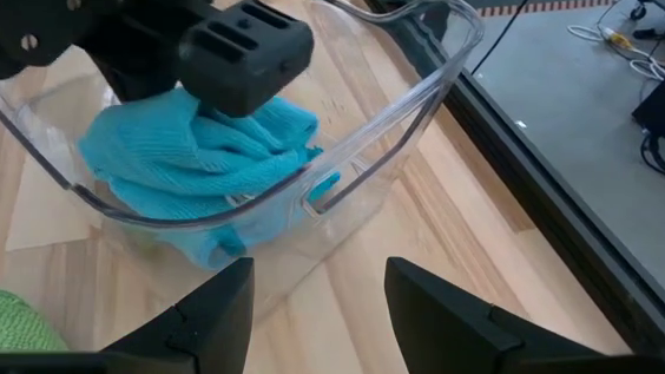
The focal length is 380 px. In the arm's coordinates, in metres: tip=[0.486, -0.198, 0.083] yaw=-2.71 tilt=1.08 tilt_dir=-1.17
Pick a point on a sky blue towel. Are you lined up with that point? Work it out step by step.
Sky blue towel: at (198, 157)
Going straight down, the gripper lands at: (302, 369)
Offset right in the picture ≈ -0.047 m
Offset up in the picture ≈ 0.057 m
Picture right, in the arm's axes = (cos(yaw), sin(yaw)) = (cos(-2.71), sin(-2.71)) = (-0.908, -0.418)
Picture up, in the arm's axes = (-sin(yaw), cos(yaw)) = (0.418, -0.908)
Move = offset right * picture right + offset up * picture up = -0.047 * (-0.908, -0.418) + 0.057 * (0.418, -0.908) = (0.067, -0.032) m
Goal = tip + move = (0.486, -0.198) + (0.067, -0.032) = (0.553, -0.230) m
Distance to move = sqrt(0.067^2 + (-0.032)^2) = 0.074 m
Lined up (within 0.02 m)? 0.074 >= 0.02, so no
